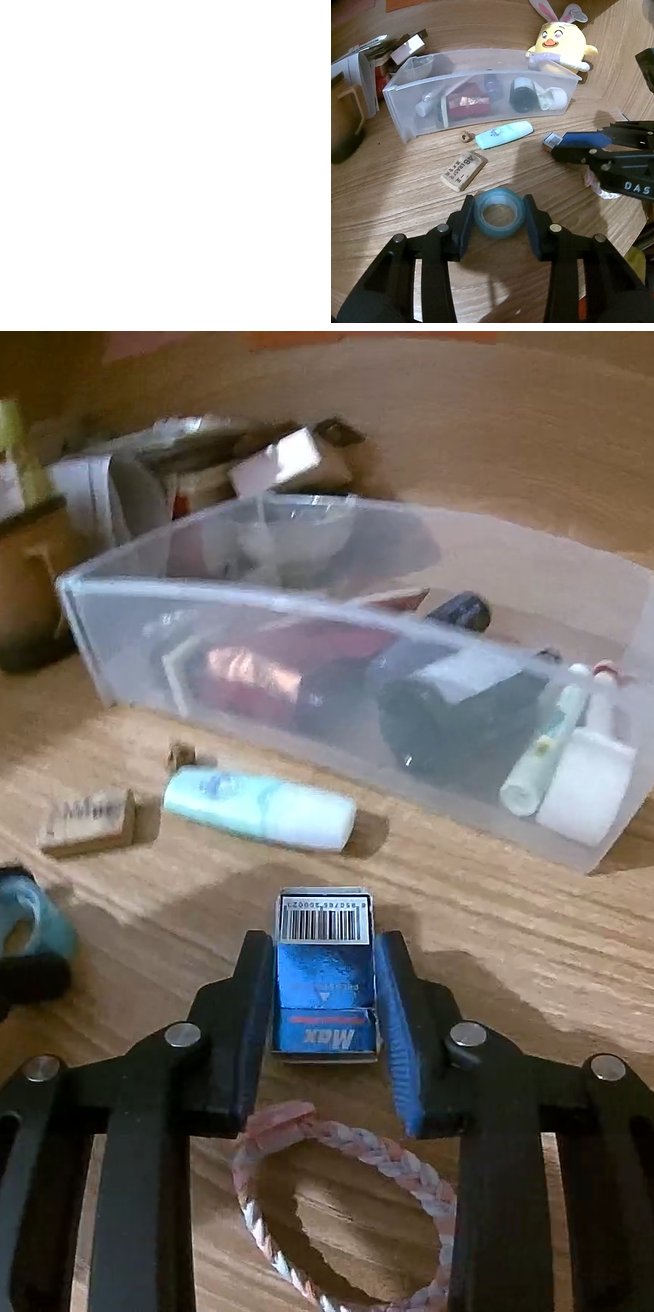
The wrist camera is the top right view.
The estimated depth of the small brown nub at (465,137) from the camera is 0.180 m.
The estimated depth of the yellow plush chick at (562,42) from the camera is 0.262 m.
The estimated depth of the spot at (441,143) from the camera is 0.178 m.
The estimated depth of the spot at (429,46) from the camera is 0.281 m.
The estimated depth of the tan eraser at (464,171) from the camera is 0.140 m.
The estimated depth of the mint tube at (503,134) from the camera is 0.173 m.
